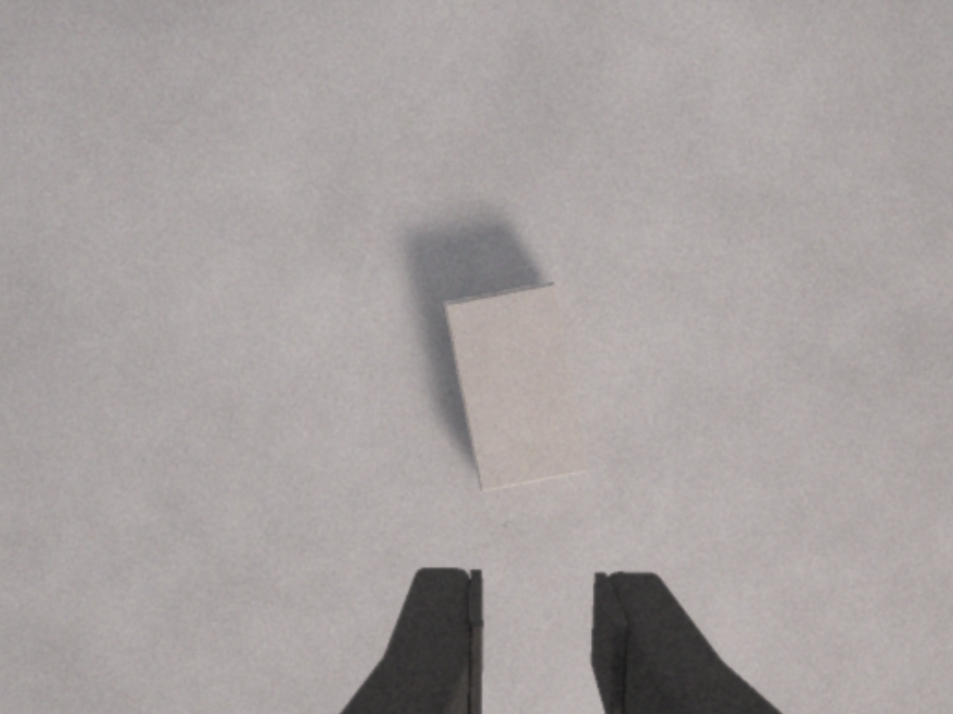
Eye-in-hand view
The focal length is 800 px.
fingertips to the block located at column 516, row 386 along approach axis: 10.1 centimeters
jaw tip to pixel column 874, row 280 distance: 16.7 centimeters
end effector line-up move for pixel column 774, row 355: 7.8 centimeters right, 2.3 centimeters up
